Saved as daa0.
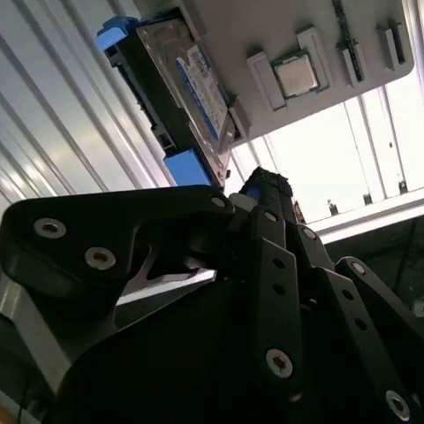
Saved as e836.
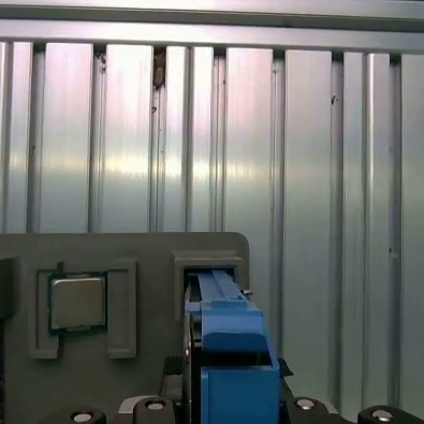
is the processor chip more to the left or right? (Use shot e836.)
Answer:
left
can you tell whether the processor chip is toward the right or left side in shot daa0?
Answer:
right
